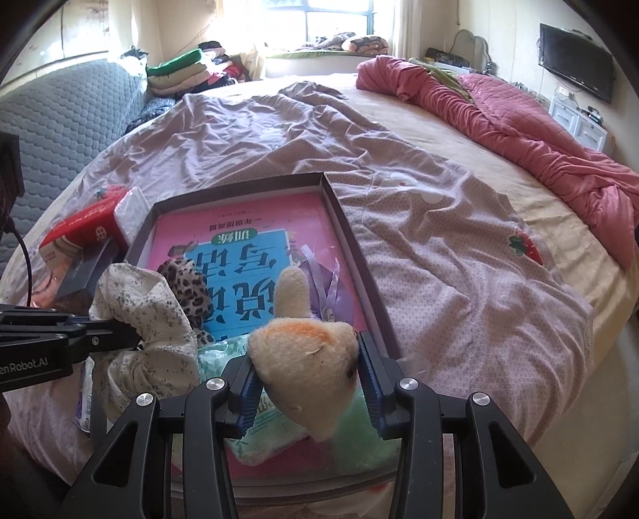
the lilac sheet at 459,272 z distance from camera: 8.3in
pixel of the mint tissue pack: 256,435
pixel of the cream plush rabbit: 308,351
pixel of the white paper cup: not found
